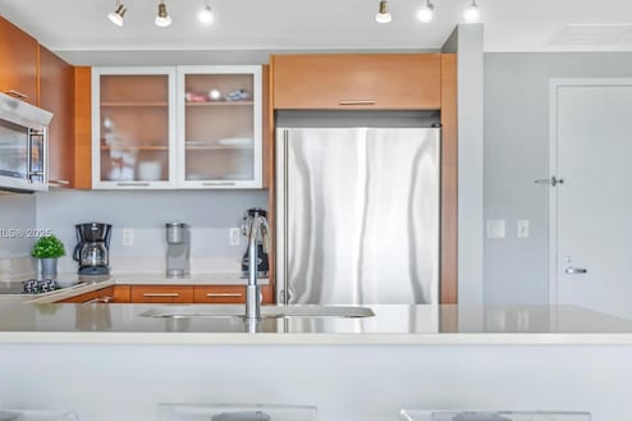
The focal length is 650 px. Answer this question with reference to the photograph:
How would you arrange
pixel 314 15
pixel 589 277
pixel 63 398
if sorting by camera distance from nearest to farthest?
pixel 63 398 → pixel 314 15 → pixel 589 277

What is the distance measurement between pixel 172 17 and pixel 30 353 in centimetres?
220

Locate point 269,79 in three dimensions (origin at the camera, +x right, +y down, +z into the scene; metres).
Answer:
(-0.29, -0.80, 3.97)

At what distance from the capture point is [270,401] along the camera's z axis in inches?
80.1

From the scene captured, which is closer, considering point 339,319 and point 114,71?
point 339,319

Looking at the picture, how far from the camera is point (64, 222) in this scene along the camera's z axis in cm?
433

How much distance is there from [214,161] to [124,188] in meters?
0.59

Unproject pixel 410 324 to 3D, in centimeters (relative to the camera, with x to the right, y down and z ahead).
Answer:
(30, 36, 205)

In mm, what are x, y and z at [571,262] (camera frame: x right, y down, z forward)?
(1667, 345, 4272)

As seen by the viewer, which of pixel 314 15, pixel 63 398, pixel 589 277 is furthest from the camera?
pixel 589 277

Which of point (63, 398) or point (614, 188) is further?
point (614, 188)

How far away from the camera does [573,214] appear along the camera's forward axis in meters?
4.28

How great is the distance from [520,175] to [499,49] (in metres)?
0.83

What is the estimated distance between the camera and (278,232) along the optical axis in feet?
12.2

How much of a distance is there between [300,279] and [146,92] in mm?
1558

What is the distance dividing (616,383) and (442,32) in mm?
2511

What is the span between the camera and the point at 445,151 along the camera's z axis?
12.5 feet

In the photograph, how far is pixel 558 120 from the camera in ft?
14.1

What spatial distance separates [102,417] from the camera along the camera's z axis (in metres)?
2.01

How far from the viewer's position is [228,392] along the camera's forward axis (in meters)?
2.03

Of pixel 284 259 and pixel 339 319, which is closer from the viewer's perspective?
pixel 339 319

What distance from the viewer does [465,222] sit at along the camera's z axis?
12.5ft

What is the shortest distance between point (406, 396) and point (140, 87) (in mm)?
2840
